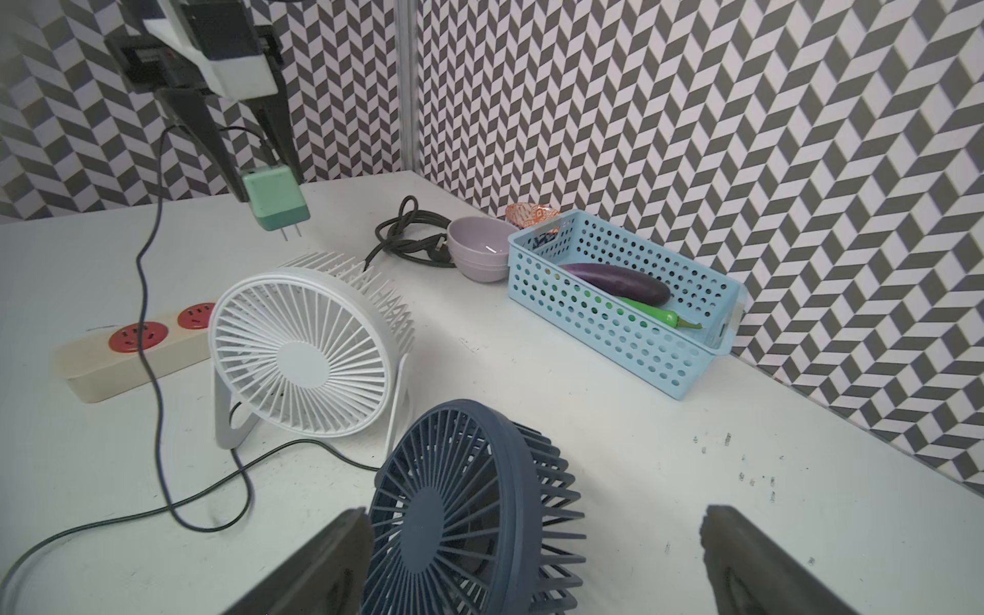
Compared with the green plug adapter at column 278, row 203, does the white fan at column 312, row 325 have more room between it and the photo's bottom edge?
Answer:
No.
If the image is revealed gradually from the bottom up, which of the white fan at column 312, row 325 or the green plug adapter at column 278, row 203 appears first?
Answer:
The white fan.
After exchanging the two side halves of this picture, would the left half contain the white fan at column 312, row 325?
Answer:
No.
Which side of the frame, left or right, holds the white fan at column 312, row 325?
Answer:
Left.
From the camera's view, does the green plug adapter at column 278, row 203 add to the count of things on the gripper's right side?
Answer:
No.
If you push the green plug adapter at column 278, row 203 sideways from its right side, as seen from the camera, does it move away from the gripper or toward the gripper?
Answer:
Away from the gripper.
